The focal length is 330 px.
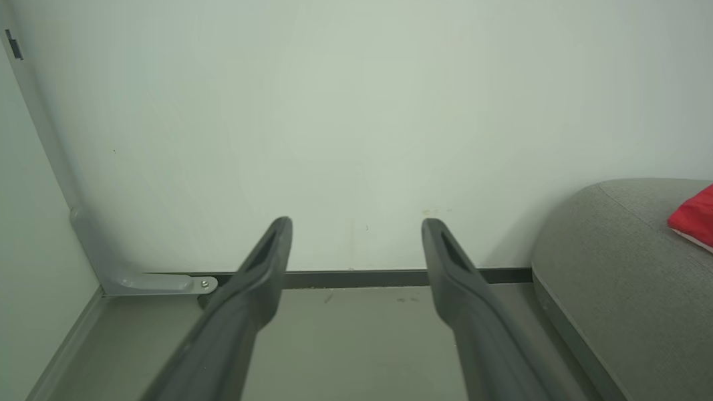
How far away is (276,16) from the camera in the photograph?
1.515ft

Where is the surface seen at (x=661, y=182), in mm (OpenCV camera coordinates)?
(563, -34, 579)

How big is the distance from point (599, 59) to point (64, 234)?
3.028 ft

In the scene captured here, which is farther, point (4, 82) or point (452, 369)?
point (452, 369)

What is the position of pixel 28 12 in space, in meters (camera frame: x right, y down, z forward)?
(-0.444, -0.256, 0.419)

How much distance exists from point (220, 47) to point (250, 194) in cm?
24.4

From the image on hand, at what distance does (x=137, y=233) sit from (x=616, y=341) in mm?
852

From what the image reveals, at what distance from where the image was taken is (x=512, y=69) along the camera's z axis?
0.53 meters

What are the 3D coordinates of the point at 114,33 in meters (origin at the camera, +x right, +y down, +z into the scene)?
(-0.337, -0.234, 0.447)

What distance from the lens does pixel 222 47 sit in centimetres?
47.3

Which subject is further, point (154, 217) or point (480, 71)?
point (154, 217)

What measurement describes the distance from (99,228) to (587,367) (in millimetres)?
915

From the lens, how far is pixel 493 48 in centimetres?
50.9

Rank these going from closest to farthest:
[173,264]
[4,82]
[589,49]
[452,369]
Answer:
[4,82], [589,49], [452,369], [173,264]

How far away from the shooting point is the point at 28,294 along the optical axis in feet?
1.42

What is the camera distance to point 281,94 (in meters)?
0.52

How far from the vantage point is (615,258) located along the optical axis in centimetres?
49.9

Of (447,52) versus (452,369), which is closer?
(447,52)

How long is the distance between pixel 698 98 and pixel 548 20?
1.193ft

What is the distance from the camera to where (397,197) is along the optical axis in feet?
2.08

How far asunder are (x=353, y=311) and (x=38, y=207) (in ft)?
1.86

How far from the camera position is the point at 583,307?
54.6cm

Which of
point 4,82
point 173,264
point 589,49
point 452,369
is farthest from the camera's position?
point 173,264
